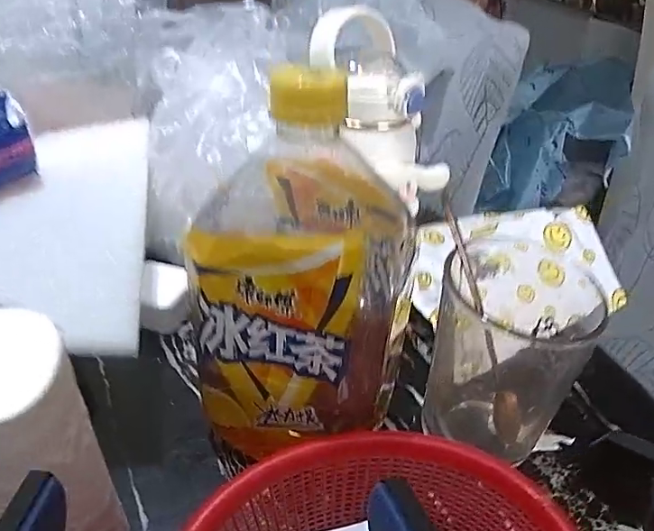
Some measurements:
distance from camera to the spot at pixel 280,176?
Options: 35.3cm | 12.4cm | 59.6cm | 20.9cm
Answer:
20.9cm
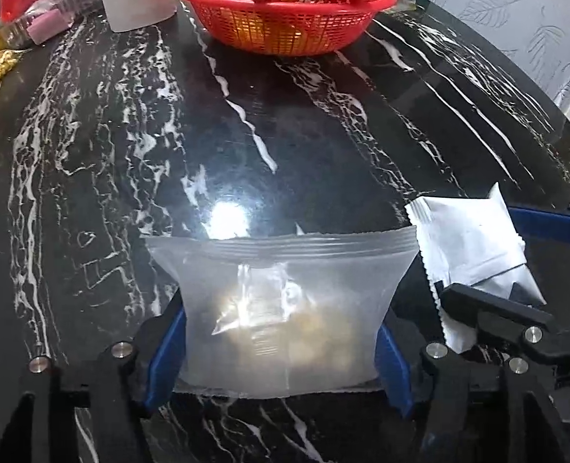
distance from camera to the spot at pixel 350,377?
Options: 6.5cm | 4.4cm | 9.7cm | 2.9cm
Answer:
9.7cm
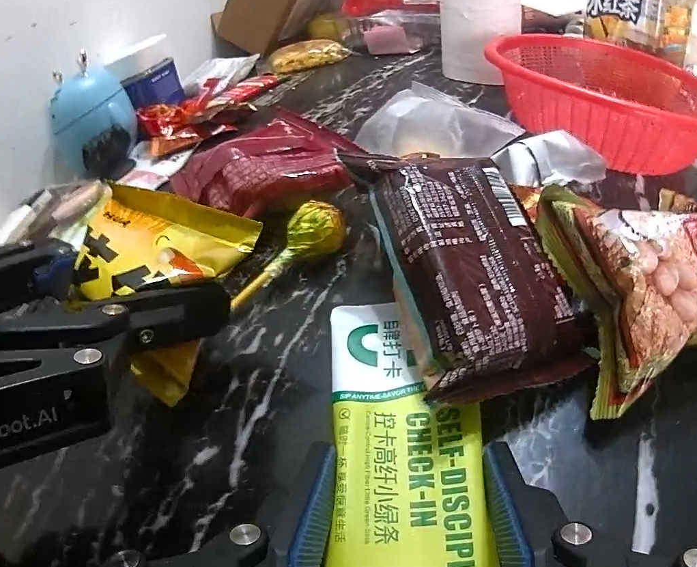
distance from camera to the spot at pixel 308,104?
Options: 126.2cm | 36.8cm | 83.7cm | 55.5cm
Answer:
36.8cm
